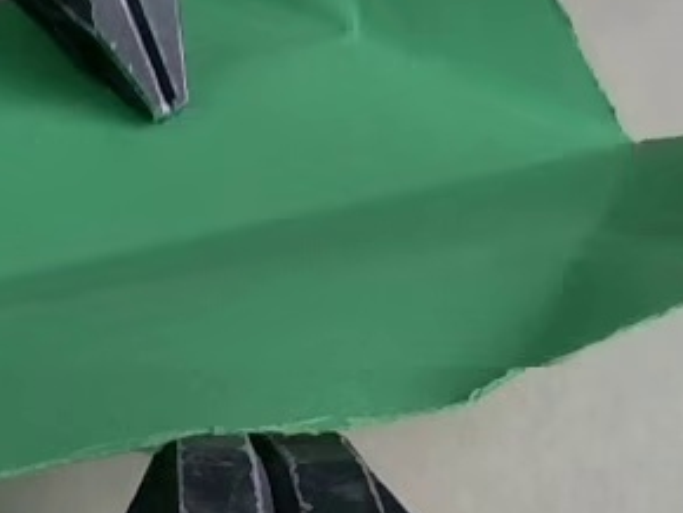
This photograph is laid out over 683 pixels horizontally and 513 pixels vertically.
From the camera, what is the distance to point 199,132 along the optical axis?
170 millimetres

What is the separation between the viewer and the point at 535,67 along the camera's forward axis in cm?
19.2

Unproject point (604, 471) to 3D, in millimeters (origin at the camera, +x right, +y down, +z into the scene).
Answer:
(38, 32, 140)

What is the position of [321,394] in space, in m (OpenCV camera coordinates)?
(-0.002, 0.015, 0.100)

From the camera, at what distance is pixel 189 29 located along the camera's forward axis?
18.7cm

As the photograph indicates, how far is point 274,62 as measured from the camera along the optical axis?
0.606 feet

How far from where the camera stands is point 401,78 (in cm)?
18.7

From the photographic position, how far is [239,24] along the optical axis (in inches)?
7.49

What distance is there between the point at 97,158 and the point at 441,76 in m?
0.070

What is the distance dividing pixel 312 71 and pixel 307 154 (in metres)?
0.022

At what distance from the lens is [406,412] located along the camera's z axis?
0.333 feet

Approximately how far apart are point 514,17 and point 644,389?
0.280ft

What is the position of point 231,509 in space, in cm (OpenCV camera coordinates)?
(-0.8, 2.0, 7.0)

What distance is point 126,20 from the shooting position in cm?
16.3

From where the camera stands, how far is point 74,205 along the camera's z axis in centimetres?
15.6
